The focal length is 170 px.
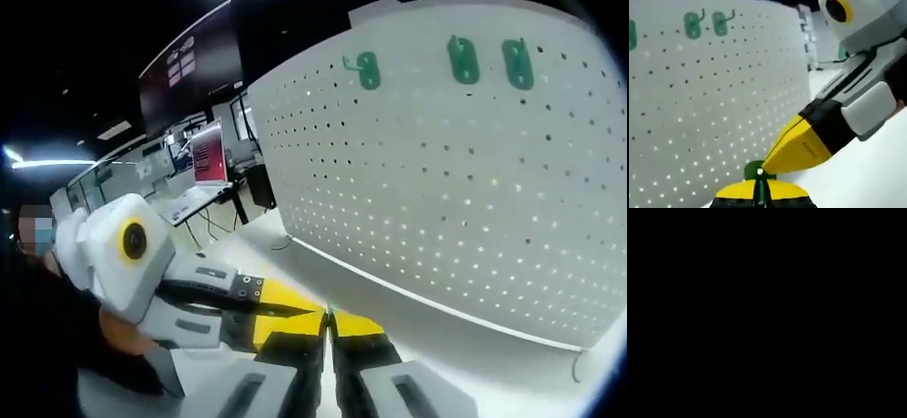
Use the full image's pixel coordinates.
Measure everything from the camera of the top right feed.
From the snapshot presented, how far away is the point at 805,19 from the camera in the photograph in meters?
3.976

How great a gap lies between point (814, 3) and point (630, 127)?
204.56 inches

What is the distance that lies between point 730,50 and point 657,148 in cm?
20.0

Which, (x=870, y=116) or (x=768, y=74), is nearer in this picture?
(x=870, y=116)

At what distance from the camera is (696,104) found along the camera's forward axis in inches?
9.43

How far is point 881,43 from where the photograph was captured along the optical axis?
0.095 metres

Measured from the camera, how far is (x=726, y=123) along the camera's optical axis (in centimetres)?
28.3

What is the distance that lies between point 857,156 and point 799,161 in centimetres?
31.8

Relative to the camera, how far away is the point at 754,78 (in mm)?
324

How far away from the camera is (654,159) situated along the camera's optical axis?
7.51 inches

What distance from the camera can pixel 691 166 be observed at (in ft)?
0.775

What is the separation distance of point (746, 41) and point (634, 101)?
0.223m

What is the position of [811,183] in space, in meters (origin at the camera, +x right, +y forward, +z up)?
(0.086, 0.295, -0.156)

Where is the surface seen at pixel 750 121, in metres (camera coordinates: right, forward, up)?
(-0.034, 0.325, -0.035)

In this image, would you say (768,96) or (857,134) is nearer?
(857,134)

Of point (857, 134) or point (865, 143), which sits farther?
point (865, 143)

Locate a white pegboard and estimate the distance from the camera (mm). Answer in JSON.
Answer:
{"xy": [662, 121], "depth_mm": 200}

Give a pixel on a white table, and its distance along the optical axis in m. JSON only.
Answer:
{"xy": [874, 192], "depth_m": 0.226}

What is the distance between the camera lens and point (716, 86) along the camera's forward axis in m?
0.264
